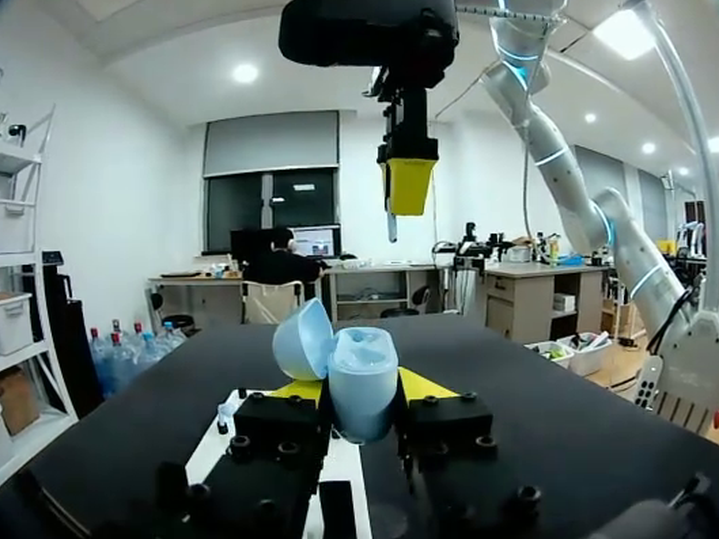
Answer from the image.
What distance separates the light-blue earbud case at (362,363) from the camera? The depth of the light-blue earbud case at (362,363) is 9.8 centimeters.
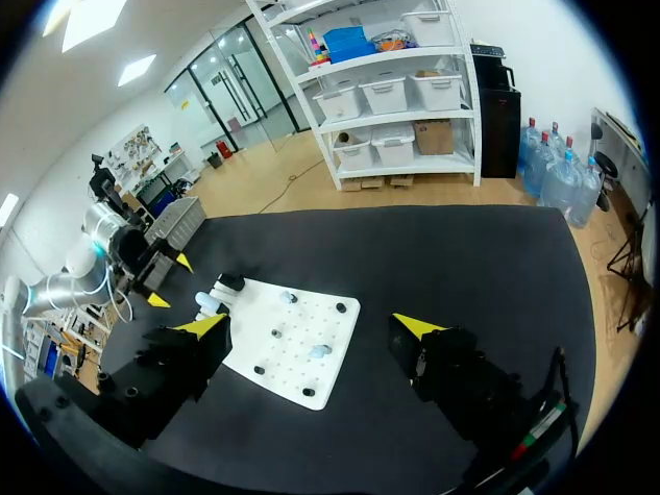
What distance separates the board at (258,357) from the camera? The depth of the board at (258,357) is 27.9 centimeters.
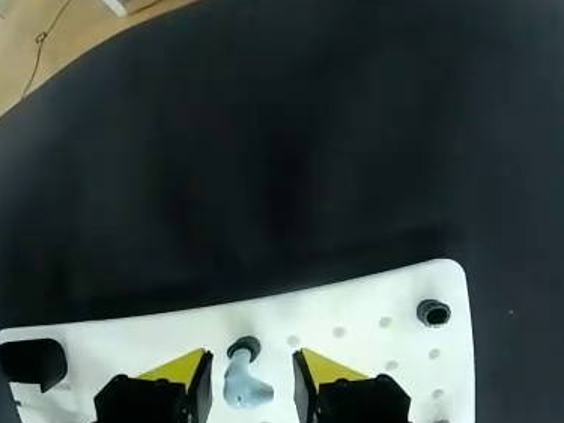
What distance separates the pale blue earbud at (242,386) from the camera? The depth of the pale blue earbud at (242,386) is 9.2 centimeters.
